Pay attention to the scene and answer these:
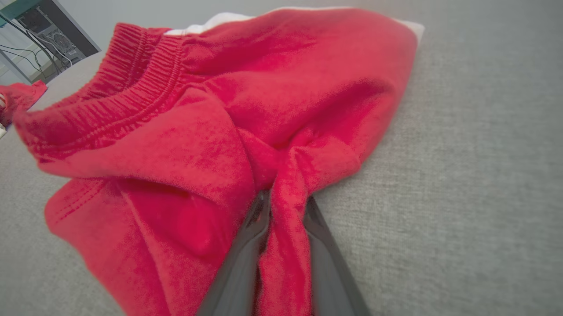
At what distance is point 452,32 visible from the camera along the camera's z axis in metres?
0.11

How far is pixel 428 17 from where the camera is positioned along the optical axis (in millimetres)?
123

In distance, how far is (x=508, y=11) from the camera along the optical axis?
103 millimetres

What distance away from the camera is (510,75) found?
0.09 meters

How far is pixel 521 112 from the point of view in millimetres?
77

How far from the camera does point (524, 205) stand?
2.47 inches

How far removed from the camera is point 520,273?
5.6 centimetres
